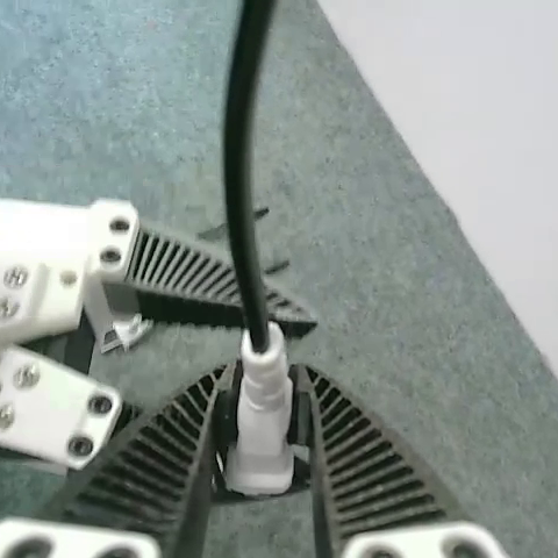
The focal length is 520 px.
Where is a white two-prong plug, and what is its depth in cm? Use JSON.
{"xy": [259, 448], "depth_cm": 12.6}
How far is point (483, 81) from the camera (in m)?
0.544
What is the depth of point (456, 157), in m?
0.589
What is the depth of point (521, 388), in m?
0.509
